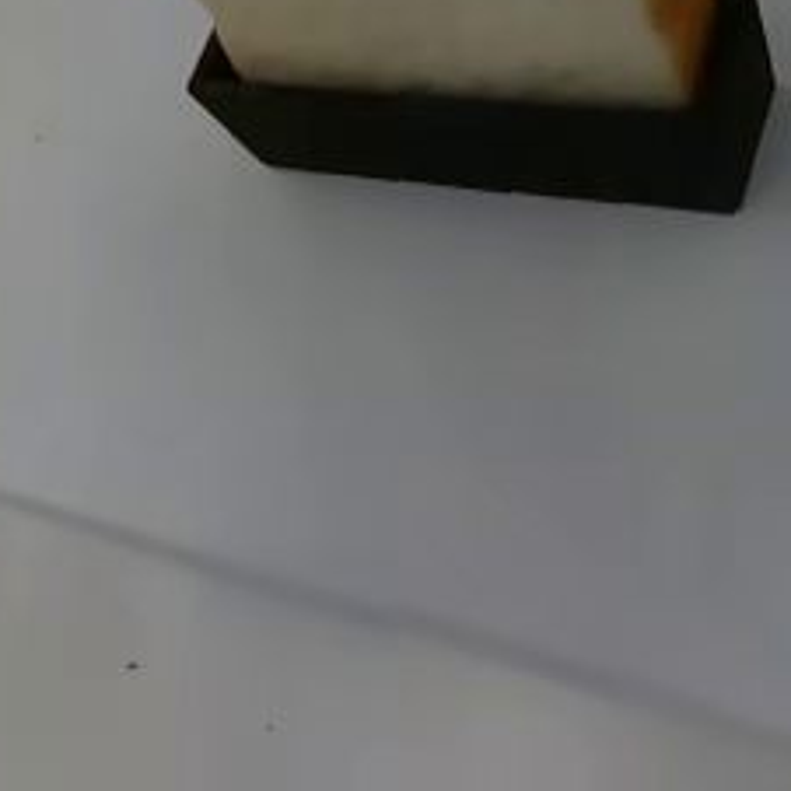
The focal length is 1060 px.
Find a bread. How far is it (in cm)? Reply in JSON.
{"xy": [544, 26], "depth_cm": 29.8}
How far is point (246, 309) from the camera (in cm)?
39.1
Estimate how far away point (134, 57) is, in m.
0.457
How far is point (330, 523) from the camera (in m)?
0.348
